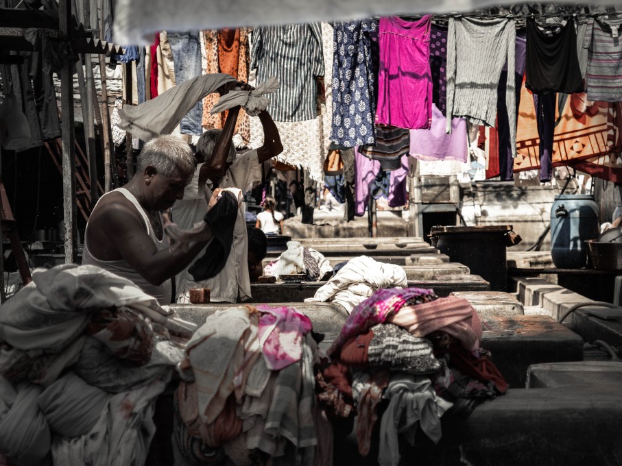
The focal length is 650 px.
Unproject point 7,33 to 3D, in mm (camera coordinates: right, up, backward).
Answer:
(-2188, 1444, -4775)

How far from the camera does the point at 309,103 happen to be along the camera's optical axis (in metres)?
7.85

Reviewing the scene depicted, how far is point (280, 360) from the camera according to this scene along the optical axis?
2802 millimetres

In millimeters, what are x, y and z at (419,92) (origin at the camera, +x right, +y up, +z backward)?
(1329, 1728, -7997)

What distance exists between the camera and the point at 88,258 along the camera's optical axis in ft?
10.4

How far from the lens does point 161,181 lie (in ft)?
10.4

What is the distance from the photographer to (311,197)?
18.4 metres

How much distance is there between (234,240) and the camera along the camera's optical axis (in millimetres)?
5460

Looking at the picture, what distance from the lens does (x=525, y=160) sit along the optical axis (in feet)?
30.8

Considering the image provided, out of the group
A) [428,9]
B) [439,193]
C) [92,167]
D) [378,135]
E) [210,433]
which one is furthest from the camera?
[439,193]

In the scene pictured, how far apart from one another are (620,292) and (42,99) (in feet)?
27.2

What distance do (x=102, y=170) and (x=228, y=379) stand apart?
10083 mm

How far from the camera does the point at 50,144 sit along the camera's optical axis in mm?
9095

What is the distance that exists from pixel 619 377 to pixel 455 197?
2036 cm

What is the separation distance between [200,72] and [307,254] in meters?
2.49

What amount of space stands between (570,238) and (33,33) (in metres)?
9.79

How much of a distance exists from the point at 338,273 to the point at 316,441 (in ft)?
9.25

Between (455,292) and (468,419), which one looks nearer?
(468,419)

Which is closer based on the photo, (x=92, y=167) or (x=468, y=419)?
(x=468, y=419)

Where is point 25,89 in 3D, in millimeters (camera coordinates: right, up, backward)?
(-3035, 1529, -7032)

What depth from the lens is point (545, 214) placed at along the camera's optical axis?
77.4 ft

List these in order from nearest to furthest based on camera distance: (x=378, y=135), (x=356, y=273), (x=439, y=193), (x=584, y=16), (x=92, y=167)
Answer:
(x=356, y=273), (x=92, y=167), (x=584, y=16), (x=378, y=135), (x=439, y=193)
